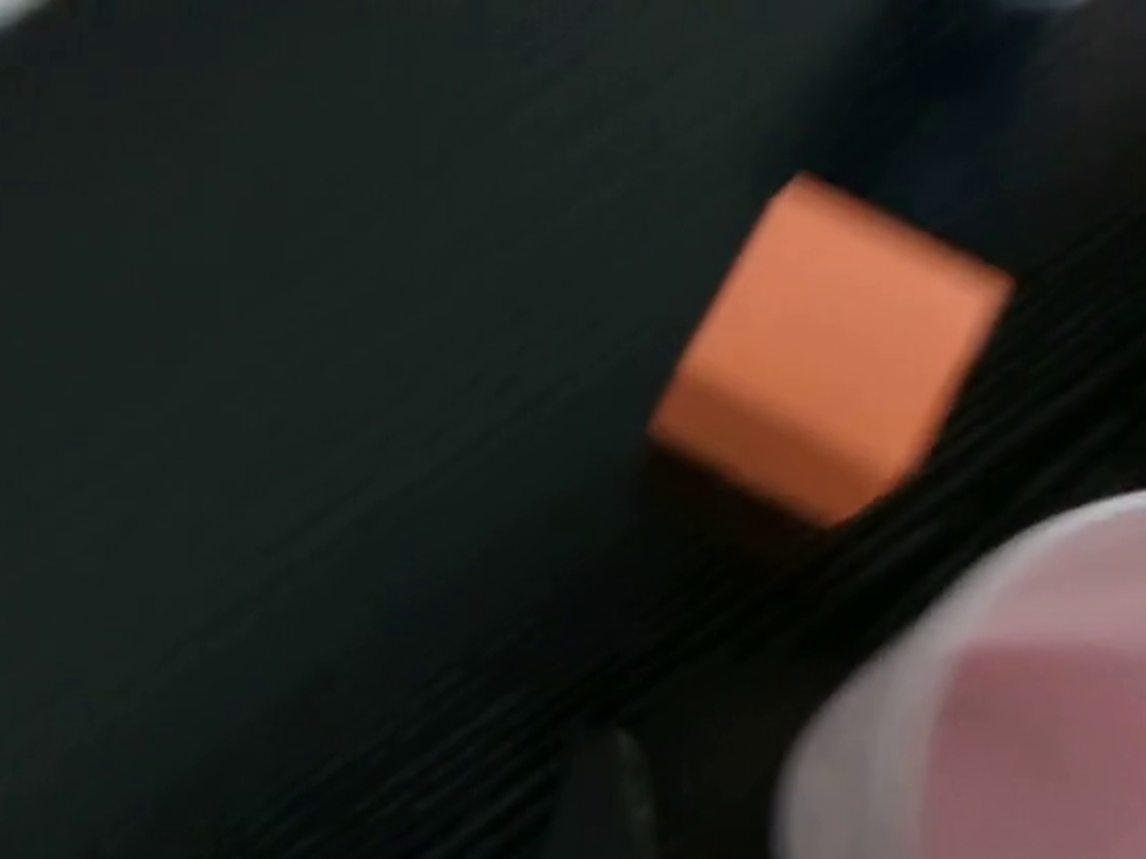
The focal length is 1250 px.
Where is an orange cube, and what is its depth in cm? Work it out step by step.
Pixel: (831, 347)
Endpoints: (716, 296), (942, 418)
Size in the image = sqrt((942 - 716)^2 + (418 - 296)^2) = 257 px
Real size ≈ 4.4 cm
Distance = focal length * real size / size in the image = 1250 * 4.4 / 257 = 21.4 cm
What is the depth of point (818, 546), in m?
0.24
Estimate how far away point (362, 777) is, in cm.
22.9
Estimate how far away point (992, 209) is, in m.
0.27
